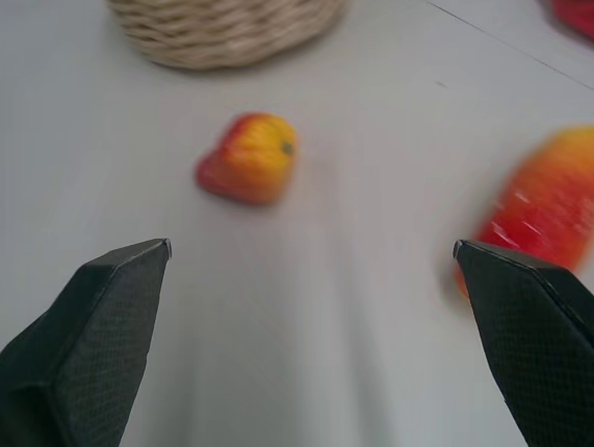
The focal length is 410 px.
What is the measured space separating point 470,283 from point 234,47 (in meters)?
0.237

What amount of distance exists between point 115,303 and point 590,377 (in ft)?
0.246

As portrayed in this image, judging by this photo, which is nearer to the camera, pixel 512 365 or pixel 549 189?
pixel 512 365

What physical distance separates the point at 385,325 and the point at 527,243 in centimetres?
7.5

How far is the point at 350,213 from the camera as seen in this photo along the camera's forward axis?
0.241 meters

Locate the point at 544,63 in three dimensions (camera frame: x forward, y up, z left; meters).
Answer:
(0.299, 0.117, -0.180)

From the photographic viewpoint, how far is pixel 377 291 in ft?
0.707

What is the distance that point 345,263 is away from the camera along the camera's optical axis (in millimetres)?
226

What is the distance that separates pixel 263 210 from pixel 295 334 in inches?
3.07

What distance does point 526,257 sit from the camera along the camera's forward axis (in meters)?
0.083

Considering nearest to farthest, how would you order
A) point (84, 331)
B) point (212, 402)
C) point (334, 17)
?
point (84, 331)
point (212, 402)
point (334, 17)

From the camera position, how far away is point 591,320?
0.210ft

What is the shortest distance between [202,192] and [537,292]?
215mm

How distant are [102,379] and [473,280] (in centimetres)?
8.0

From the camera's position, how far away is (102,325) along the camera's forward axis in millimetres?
65

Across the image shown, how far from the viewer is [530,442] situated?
7.4 centimetres

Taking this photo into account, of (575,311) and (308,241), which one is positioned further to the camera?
(308,241)

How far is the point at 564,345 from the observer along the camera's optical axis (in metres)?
0.066

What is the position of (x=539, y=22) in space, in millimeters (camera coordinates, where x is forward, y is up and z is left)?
(325, 160, -192)

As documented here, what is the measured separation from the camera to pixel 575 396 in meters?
0.063

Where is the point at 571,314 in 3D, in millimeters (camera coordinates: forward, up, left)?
(65, -14, -43)

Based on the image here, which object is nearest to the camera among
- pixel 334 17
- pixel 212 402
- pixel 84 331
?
pixel 84 331

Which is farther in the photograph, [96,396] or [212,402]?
[212,402]
